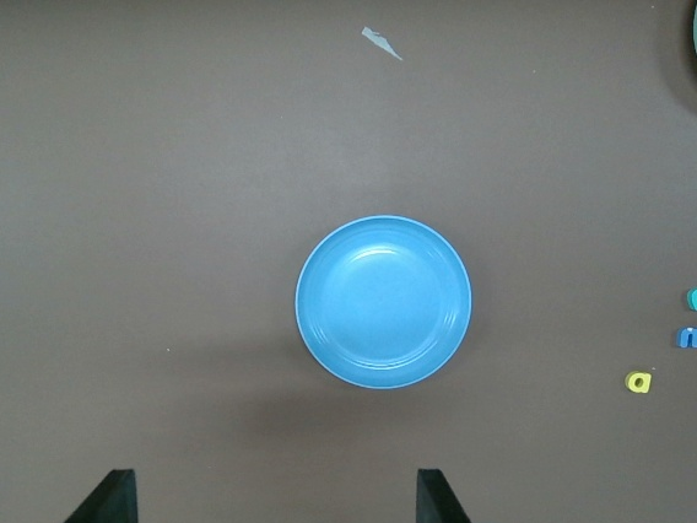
the blue plate at (383, 302) in-plane TCP correction (inches; use signs: + is left and up) = (-3.8, 1.0)
